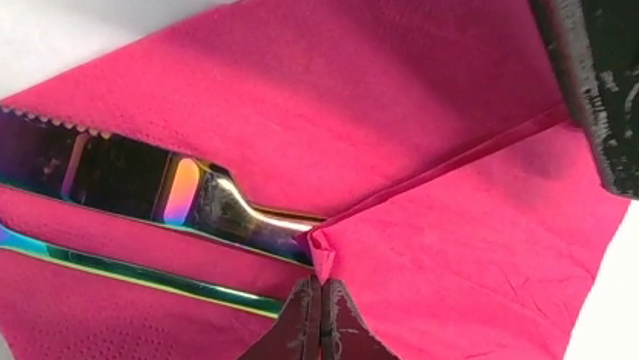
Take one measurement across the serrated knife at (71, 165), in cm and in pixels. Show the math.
True size ≈ 1.8 cm
Edge pixels: (63, 198), (82, 127)
Apparent size = √((82 - 63)² + (198 - 127)²) = 73 px
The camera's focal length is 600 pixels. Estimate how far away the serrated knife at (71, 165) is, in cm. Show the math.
Depth = focal length × true size / apparent size = 600 × 1.8 / 73 = 14.8 cm
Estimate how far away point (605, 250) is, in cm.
17.8
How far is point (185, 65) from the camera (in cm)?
15.4
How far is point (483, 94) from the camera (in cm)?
16.8
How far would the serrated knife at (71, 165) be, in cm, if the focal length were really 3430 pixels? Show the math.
Depth = focal length × true size / apparent size = 3430 × 1.8 / 73 = 84.6 cm
